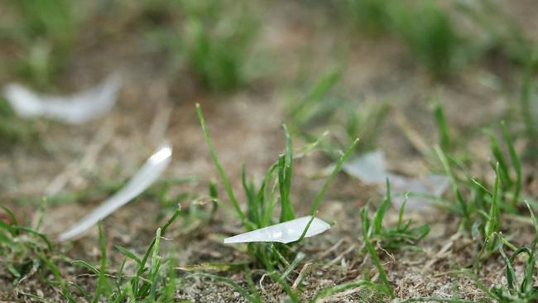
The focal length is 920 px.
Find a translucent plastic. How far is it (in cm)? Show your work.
Location: (64, 103)
Edge pixels: (11, 104), (115, 100)
Span in the image = sqrt((115 - 11)**2 + (104 - 100)**2) = 104 px
Physical span ~ 4.3 cm
Distance = focal length * physical span / span in the image = 920 * 4.3 / 104 = 38.0 cm
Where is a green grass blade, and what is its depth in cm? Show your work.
Location: (219, 166)
Edge pixels: (196, 103), (246, 226)
Span in the image = sqrt((246 - 196)**2 + (226 - 103)**2) = 133 px
Physical span ~ 4.2 cm
Distance = focal length * physical span / span in the image = 920 * 4.2 / 133 = 29.1 cm
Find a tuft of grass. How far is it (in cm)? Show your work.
Location: (269, 197)
Edge pixels: (198, 104), (285, 262)
Span in the image = sqrt((285 - 198)**2 + (262 - 104)**2) = 180 px
Physical span ~ 5.7 cm
Distance = focal length * physical span / span in the image = 920 * 5.7 / 180 = 29.1 cm
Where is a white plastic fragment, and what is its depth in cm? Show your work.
Location: (126, 191)
Edge pixels: (60, 240), (171, 152)
Span in the image = sqrt((171 - 60)**2 + (240 - 152)**2) = 142 px
Physical span ~ 4.8 cm
Distance = focal length * physical span / span in the image = 920 * 4.8 / 142 = 31.1 cm
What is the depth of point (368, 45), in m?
0.42
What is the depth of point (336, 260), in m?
0.30
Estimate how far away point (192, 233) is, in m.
0.31
